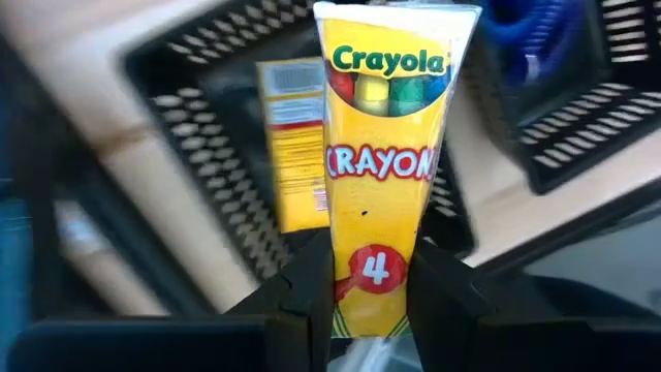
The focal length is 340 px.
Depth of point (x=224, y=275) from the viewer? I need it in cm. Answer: Approximately 22.9 centimeters
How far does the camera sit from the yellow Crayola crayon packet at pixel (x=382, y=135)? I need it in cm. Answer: Approximately 7.3 centimeters
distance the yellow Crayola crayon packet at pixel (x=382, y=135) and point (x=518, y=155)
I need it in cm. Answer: Approximately 13.1 centimeters
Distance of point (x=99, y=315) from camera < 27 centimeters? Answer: Yes
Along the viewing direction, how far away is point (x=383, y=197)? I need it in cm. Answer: Approximately 7.9 centimeters
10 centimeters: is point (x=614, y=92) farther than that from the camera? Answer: Yes
